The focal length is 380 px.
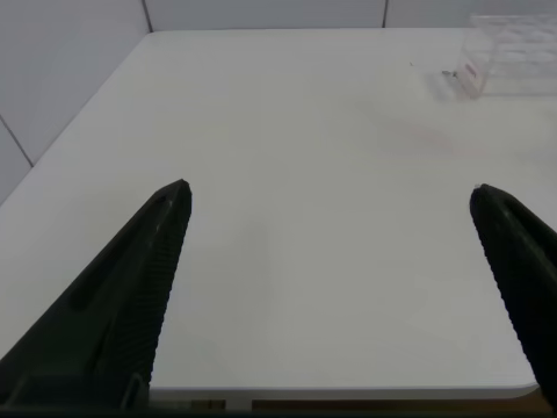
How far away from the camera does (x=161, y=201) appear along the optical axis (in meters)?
0.103

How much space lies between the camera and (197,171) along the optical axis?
0.355 meters

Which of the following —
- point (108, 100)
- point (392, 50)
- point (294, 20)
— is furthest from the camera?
point (294, 20)

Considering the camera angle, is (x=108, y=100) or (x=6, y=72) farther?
(x=108, y=100)

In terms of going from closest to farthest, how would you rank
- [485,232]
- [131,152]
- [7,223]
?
[485,232] < [7,223] < [131,152]

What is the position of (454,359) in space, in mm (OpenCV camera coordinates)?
(104, 89, 217)

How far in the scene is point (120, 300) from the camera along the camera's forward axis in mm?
74

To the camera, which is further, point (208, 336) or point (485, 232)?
point (208, 336)

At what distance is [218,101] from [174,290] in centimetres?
26.3

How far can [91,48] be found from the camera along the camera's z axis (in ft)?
1.501

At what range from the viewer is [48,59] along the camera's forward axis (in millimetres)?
382

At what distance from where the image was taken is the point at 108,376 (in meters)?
0.067

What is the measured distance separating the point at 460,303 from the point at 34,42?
43.1 centimetres

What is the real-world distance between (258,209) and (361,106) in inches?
7.95

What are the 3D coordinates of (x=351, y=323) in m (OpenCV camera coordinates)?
(0.046, 0.073, 0.237)

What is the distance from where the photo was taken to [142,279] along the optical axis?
0.268 ft

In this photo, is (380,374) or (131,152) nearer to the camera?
(380,374)

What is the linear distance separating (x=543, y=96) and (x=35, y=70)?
1.830 ft

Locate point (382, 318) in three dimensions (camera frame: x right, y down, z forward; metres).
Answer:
(0.067, 0.071, 0.238)

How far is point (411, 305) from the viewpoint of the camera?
0.799 feet

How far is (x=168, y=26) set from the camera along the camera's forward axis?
0.619 metres

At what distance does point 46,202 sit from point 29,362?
313 mm
